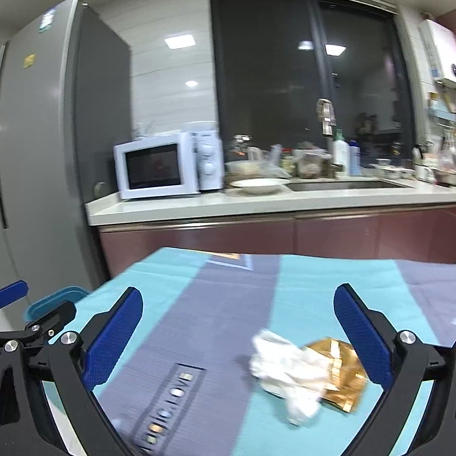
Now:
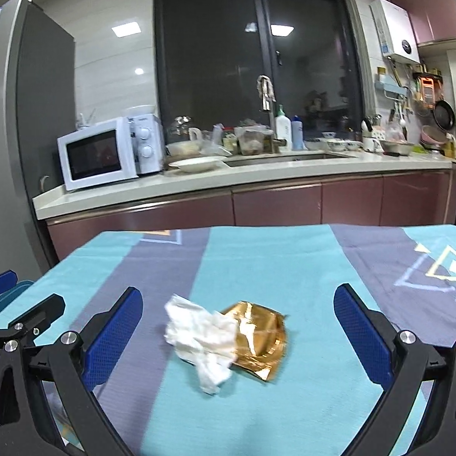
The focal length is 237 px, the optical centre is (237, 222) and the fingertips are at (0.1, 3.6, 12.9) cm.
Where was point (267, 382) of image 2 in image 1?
[348, 413]
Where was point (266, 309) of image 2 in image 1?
[347, 345]
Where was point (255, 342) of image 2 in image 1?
[340, 377]
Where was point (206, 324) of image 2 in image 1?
[294, 359]
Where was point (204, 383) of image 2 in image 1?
[294, 416]
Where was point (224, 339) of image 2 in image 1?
[317, 376]
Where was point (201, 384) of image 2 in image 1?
[290, 416]
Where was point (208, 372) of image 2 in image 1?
[299, 406]
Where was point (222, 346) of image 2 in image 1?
[312, 381]
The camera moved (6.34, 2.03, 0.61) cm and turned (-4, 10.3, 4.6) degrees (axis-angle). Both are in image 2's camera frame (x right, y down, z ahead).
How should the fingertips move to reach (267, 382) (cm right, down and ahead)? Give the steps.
In image 1: (348, 413)
Lens distortion: too large to triangulate
Depth ≈ 17.8 cm
Right of the camera ≈ 2.8 cm
Down from the camera ≈ 14.5 cm
From the fingertips = (right, down, depth) - fingertips = (2.8, 14.5, 17.8) - (0.1, 3.6, 12.9) = (2.7, 10.9, 4.9) cm
Between the fingers? no
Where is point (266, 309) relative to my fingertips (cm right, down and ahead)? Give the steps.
In image 1: (347, 345)
Lens distortion: too large to triangulate
Depth ≈ 23.6 cm
Right of the camera ≈ 3.1 cm
Down from the camera ≈ 9.2 cm
From the fingertips = (right, down, depth) - fingertips = (3.1, 9.2, 23.6) - (0.1, 3.6, 12.9) = (3.0, 5.6, 10.7) cm
Between the fingers? no
